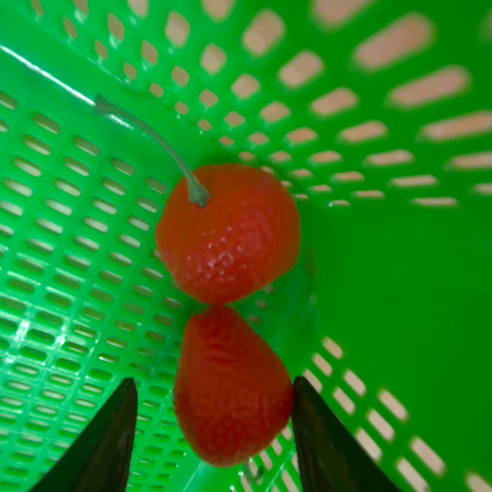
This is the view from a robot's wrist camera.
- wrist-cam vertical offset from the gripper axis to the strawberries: 0.6 cm up
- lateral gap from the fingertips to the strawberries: 0.7 cm to the right
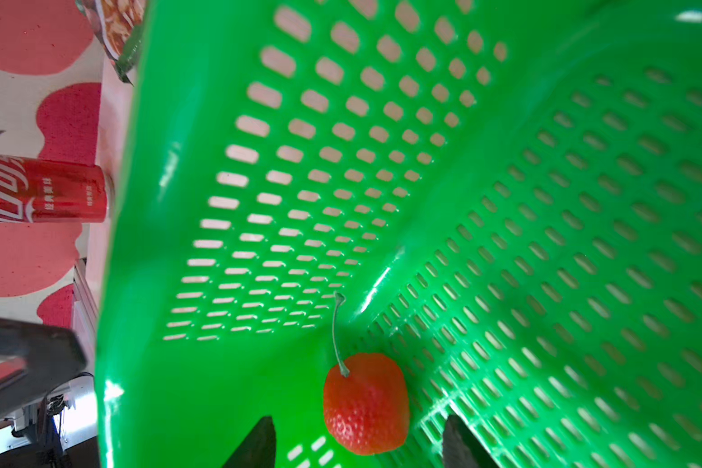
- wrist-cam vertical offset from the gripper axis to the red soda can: 1.6 cm up
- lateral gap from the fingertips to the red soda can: 33.3 cm to the left
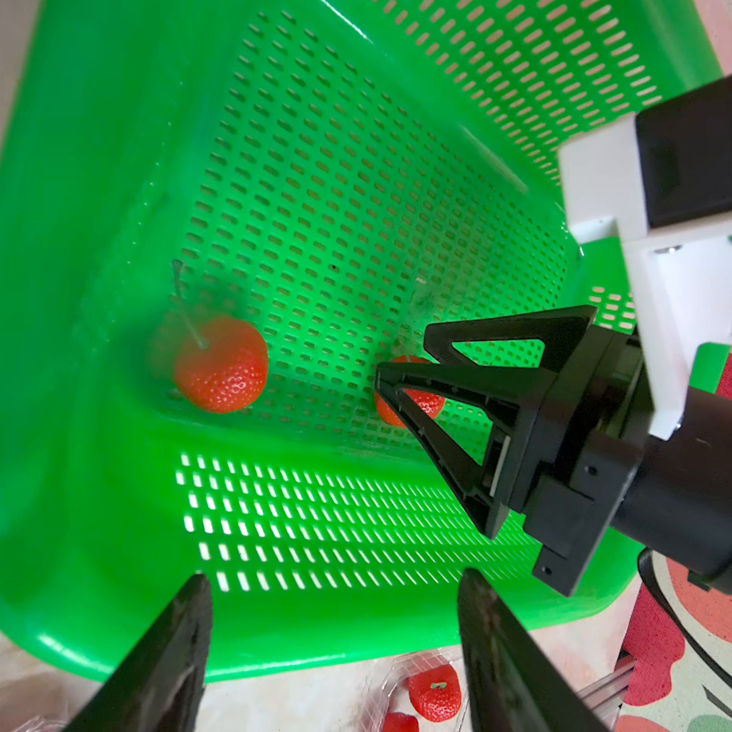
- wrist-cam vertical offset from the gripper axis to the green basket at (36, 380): 4.5 cm up
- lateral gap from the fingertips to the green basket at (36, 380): 6.3 cm to the left
